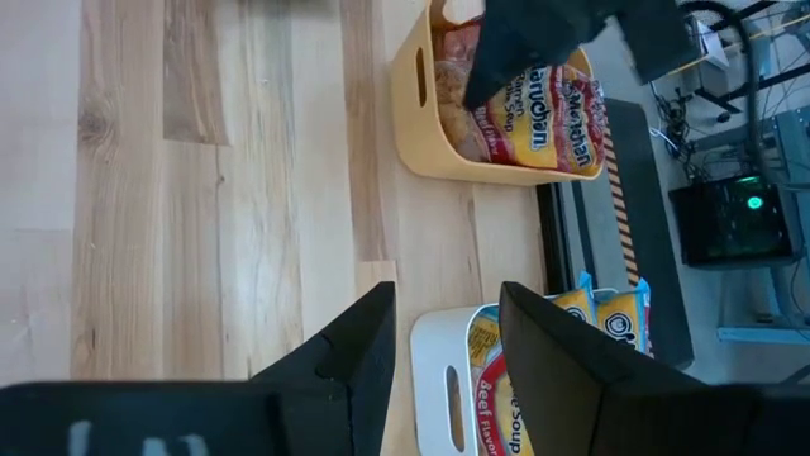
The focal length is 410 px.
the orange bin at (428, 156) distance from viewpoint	0.322 metres
